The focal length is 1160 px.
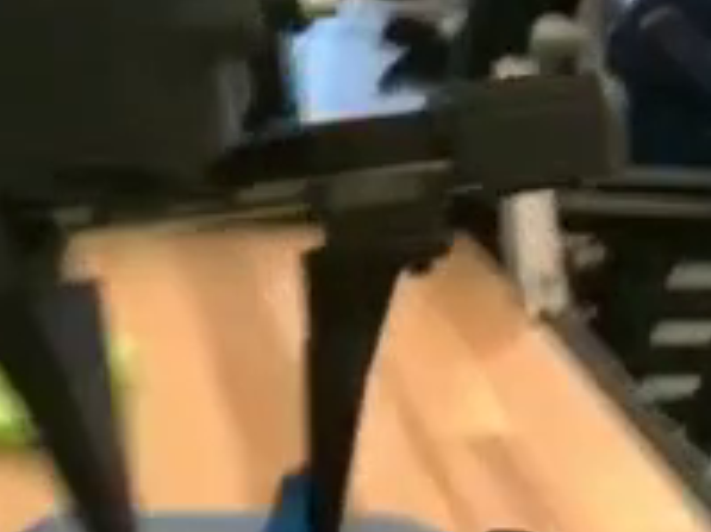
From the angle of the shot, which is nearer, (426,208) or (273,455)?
(426,208)

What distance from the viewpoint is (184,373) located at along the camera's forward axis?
1.704 feet

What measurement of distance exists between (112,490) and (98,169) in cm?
8.8

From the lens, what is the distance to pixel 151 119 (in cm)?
17.9

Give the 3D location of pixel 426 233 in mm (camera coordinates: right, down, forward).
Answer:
(14, -6, 234)

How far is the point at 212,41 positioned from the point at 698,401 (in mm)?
710

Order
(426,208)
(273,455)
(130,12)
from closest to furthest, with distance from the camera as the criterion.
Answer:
(130,12) < (426,208) < (273,455)

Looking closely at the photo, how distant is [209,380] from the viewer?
0.516m

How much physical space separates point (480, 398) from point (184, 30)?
0.384 metres

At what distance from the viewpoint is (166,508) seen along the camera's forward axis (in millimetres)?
421

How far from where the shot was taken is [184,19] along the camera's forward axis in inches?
6.89

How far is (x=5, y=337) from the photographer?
23.2 centimetres

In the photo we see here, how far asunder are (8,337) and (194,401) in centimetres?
26.9

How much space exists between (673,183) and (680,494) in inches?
14.10

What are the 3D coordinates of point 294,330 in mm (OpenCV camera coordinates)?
(-30, 33, 574)

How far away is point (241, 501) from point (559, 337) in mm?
235

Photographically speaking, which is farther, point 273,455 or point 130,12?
point 273,455

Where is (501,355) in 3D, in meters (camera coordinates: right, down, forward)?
(0.073, 0.046, 0.581)

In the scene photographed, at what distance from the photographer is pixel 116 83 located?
0.178m

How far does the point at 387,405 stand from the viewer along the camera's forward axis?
0.518 metres

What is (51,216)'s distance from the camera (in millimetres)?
241

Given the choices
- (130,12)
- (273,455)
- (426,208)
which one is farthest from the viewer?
(273,455)
